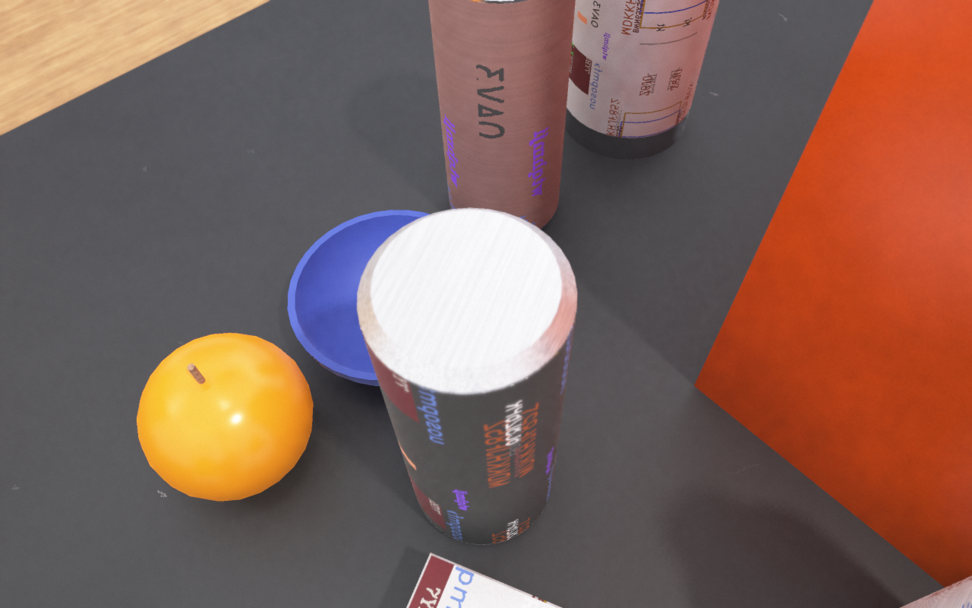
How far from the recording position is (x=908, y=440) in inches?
9.01

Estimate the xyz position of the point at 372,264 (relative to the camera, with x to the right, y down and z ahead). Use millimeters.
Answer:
(-28, -10, 180)

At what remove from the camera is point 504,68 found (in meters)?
0.261

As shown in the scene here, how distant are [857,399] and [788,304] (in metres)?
0.038

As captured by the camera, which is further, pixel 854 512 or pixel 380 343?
pixel 854 512

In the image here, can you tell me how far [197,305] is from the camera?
335 millimetres

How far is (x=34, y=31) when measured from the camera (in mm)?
1563

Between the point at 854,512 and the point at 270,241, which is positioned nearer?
the point at 854,512

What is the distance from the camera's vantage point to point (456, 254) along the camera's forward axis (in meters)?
0.179

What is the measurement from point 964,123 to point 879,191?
28 mm

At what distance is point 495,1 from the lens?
0.239 metres

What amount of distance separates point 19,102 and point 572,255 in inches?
59.07

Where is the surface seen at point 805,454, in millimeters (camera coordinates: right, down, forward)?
(119, 56, 276)

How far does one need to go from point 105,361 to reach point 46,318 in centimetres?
4.0

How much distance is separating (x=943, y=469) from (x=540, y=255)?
148 millimetres

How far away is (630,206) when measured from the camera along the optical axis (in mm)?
359

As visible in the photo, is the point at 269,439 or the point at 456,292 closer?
the point at 456,292

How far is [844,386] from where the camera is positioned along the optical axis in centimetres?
23.6

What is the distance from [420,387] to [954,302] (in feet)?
0.443

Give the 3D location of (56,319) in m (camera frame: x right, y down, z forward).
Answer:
(-0.193, 0.007, 0.332)

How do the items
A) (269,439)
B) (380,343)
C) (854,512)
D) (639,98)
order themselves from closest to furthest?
1. (380,343)
2. (269,439)
3. (854,512)
4. (639,98)

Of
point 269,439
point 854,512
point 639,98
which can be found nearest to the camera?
point 269,439

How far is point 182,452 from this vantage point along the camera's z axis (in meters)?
0.245
